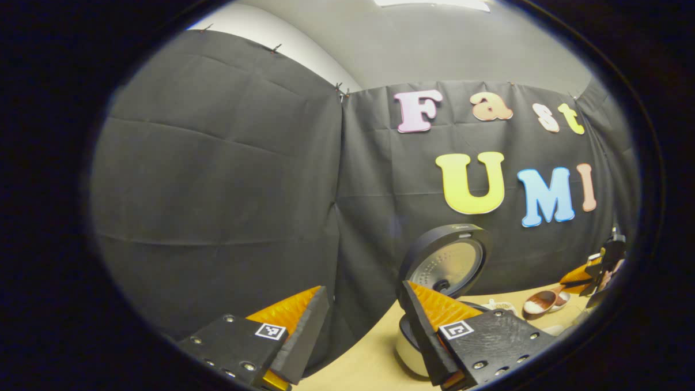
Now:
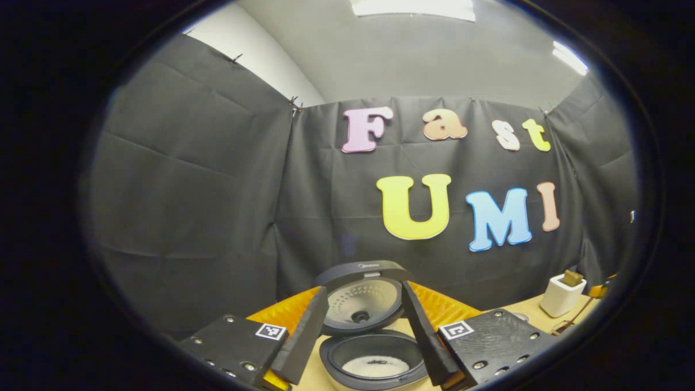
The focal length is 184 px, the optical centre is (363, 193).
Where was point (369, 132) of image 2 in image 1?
[422, 113]
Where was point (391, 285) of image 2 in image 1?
[472, 250]
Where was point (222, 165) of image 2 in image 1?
[281, 146]
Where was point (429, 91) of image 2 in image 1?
[468, 76]
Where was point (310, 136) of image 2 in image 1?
[364, 118]
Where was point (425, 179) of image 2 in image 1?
[480, 156]
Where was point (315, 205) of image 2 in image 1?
[377, 184]
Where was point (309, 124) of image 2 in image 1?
[360, 107]
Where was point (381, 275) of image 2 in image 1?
[471, 237]
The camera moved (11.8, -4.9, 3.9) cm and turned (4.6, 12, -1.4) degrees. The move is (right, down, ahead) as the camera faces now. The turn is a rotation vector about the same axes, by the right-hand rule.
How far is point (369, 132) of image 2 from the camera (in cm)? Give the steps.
In image 1: (422, 113)
Lens distortion: too large to triangulate
Estimated depth ≈ 102.8 cm
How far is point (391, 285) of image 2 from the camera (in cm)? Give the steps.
In image 1: (472, 250)
Lens distortion: too large to triangulate
Estimated depth ≈ 37.0 cm
